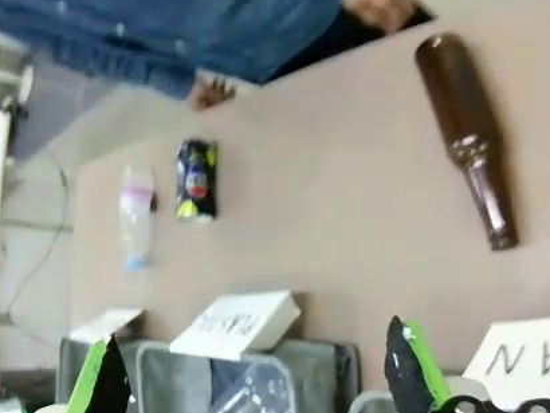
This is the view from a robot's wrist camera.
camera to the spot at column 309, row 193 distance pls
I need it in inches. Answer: Looks like 22.1 inches.
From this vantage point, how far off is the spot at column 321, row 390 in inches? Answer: 17.0 inches from the camera.
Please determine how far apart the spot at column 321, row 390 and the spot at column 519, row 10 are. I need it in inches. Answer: It comes to 15.8 inches.
